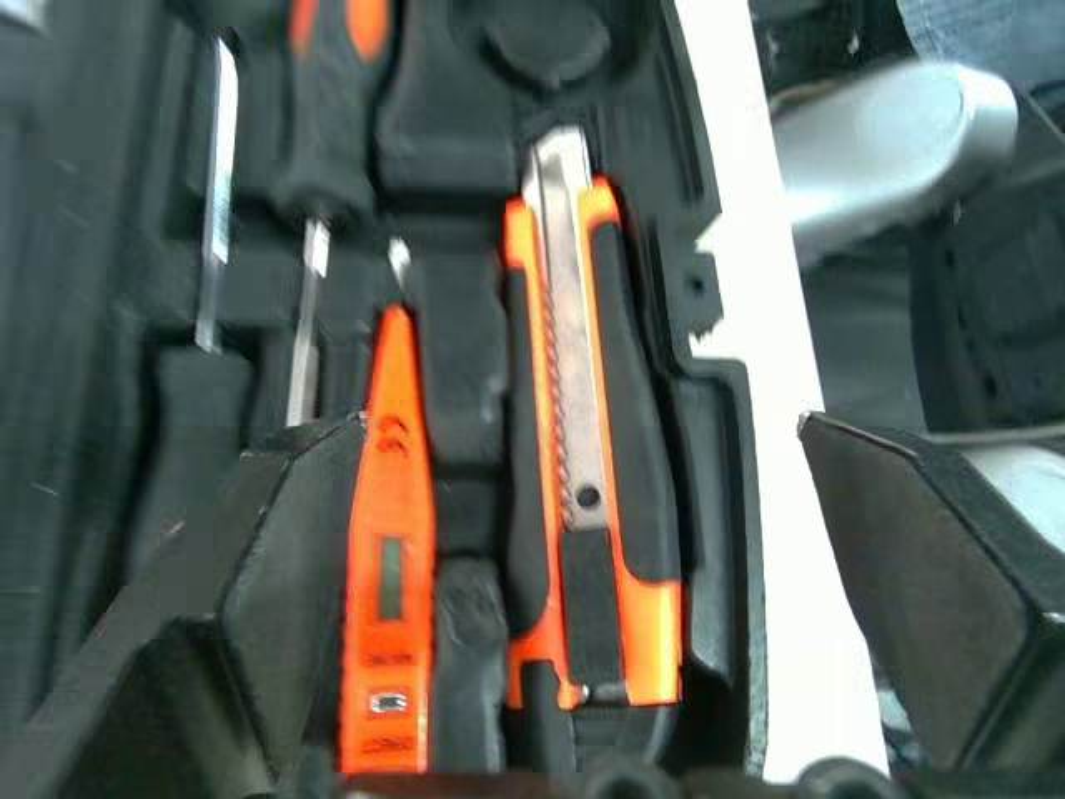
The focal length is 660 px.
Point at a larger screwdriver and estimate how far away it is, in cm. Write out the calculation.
Location: (338, 37)
Endpoints: (278, 207), (363, 215)
Size in pixels = sqrt((363 - 278)**2 + (215 - 207)**2) = 85 px
Actual size ~ 2.0 cm
Depth = focal length * actual size / size in pixels = 660 * 2.0 / 85 = 15.5 cm
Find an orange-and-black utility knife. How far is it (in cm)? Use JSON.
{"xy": [593, 550], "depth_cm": 13.8}
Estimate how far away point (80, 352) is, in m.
0.136
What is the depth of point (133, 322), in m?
0.143
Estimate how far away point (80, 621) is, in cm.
12.2
